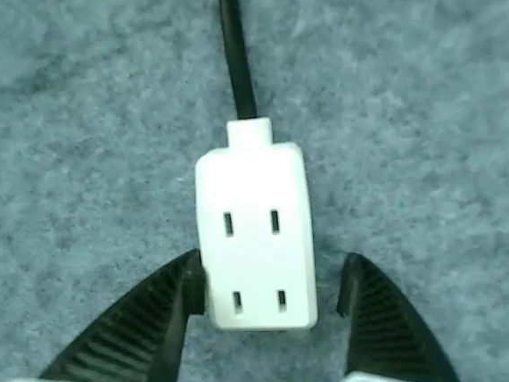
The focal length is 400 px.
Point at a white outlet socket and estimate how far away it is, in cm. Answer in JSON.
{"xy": [257, 236], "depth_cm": 10.4}
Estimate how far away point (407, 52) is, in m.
0.10
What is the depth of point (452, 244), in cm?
11.3
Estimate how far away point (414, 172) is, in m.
0.11
